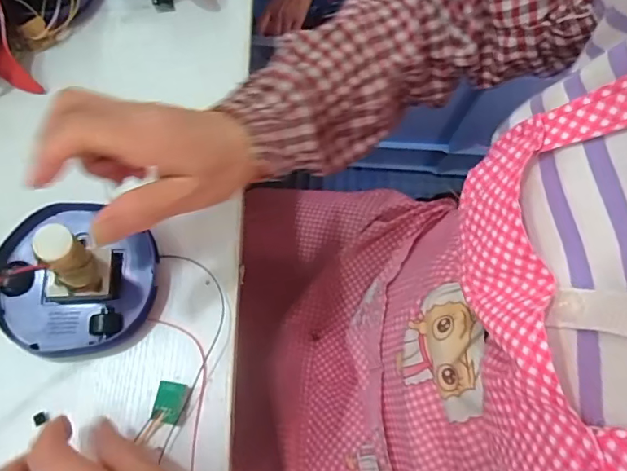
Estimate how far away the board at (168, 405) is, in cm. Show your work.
Endpoints: (177, 382), (165, 424)
Actual size ≈ 2.9 cm
Apparent size = √((177 - 165)² + (424 - 382)²) = 44 px
Focal length ≈ 480 px
Distance = focal length × actual size / apparent size = 480 × 2.9 / 44 = 31.6 cm
